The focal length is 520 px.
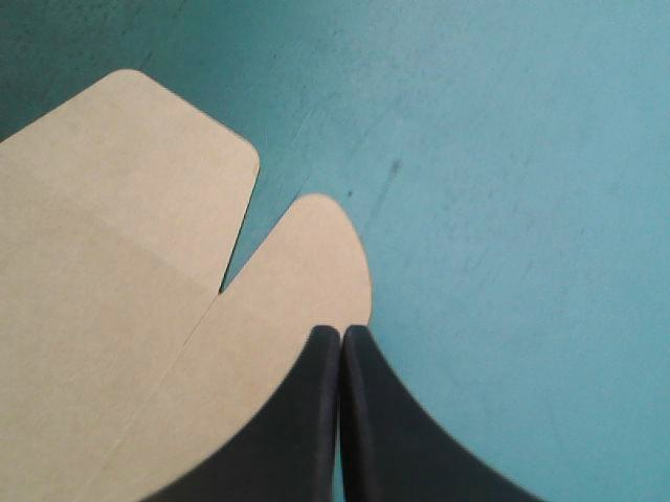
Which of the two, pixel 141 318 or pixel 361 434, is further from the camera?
pixel 141 318

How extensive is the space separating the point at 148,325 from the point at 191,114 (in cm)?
14.6

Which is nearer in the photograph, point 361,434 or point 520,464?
point 361,434

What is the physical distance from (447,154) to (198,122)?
17.5 centimetres

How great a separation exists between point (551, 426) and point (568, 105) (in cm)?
21.8

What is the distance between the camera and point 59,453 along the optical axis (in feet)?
1.032

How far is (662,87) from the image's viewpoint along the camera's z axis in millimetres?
371

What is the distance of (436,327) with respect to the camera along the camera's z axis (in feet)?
1.112

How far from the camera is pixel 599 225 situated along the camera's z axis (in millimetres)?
353

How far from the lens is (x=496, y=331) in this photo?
33.9cm

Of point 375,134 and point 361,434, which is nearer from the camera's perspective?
point 361,434

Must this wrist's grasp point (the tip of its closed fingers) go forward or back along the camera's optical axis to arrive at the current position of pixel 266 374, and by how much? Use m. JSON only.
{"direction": "forward", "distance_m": 0.208}

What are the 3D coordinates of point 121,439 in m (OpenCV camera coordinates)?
(-0.129, 0.129, 0.317)

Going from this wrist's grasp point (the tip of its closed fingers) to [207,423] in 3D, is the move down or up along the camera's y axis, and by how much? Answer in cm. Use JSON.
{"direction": "down", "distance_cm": 8.9}

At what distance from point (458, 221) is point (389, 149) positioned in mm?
69

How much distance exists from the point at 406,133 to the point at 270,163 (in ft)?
0.322

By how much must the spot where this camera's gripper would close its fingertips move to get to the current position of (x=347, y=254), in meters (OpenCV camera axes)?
(0.007, -0.013, 0.225)

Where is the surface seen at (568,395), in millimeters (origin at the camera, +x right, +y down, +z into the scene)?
(149, 107, 331)

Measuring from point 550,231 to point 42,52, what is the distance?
0.375m

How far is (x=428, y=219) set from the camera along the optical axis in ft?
1.159

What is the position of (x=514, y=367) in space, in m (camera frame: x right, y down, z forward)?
(0.116, 0.090, 0.334)

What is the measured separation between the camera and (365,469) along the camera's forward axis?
6.7 cm

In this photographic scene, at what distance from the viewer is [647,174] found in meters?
0.359

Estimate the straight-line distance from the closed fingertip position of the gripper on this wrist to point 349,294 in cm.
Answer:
22.1

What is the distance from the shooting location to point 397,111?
1.207ft
